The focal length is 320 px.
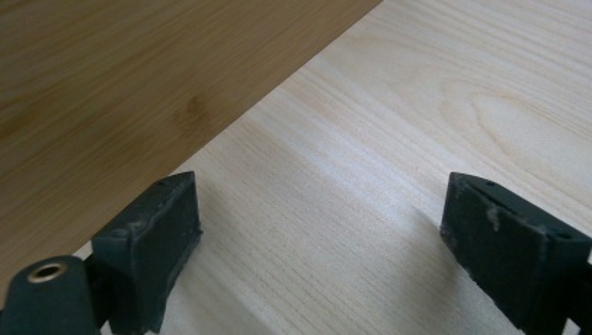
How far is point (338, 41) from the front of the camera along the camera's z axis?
0.148 m

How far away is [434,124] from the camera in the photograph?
4.91 inches

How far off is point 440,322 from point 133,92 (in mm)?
105

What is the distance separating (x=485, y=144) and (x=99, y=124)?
0.129m

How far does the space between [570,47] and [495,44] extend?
3.4 cm

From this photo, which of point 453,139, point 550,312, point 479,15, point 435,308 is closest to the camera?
point 550,312

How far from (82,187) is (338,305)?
0.080 m

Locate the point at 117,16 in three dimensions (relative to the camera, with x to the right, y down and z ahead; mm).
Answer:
(-38, -32, 67)

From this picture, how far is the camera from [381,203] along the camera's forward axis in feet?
0.356

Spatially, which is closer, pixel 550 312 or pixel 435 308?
pixel 550 312

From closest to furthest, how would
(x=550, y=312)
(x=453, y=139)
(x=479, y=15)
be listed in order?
1. (x=550, y=312)
2. (x=453, y=139)
3. (x=479, y=15)

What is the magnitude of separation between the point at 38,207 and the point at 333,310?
0.084 m

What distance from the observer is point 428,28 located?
15.3 cm

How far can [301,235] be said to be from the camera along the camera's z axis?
10.3 centimetres

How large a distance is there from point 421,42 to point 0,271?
174 millimetres

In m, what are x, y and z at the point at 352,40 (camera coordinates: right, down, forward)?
(0.027, -0.060, 0.148)

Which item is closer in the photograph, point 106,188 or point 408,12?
point 106,188

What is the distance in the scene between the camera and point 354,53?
144mm

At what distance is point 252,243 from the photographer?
0.332 feet

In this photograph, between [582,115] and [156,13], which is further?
[582,115]

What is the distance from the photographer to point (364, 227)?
0.341 feet

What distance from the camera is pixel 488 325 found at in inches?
3.48

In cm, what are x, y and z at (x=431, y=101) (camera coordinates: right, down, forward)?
(5.6, -2.7, 13.1)
